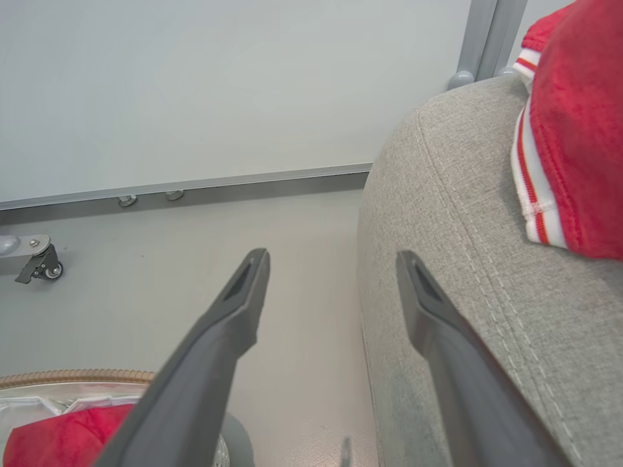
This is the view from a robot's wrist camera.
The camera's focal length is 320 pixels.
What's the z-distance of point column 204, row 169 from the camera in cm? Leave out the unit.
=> 60.8
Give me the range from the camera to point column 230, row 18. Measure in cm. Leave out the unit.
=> 42.5
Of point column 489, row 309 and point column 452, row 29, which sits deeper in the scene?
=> point column 452, row 29
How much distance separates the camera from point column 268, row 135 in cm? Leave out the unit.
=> 55.8
